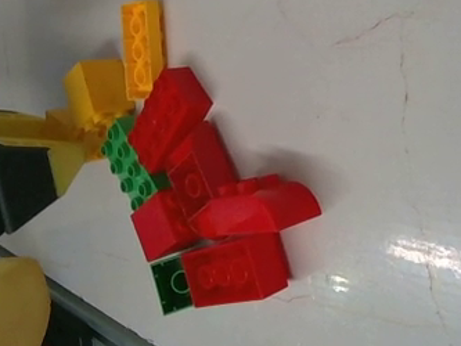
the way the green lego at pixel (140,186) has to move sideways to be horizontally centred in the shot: right.
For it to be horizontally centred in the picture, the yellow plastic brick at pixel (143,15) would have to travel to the right.
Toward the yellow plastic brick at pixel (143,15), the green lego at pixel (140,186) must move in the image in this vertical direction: up.
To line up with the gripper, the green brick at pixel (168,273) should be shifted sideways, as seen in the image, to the right.
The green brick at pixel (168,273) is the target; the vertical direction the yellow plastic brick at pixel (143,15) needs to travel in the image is down.
